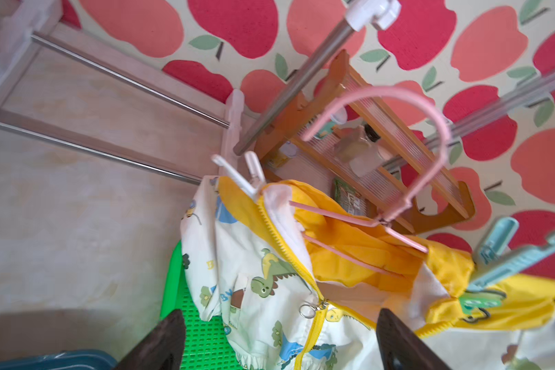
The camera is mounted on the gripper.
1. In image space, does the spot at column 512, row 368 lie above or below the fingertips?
below
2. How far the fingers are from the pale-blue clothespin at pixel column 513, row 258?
158 millimeters
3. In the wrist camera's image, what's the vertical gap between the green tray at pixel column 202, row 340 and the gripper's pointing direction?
down: 292 millimeters
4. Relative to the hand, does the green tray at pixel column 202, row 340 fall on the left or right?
left
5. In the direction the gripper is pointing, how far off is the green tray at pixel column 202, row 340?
171 millimeters
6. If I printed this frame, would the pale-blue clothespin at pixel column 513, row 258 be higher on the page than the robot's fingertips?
yes
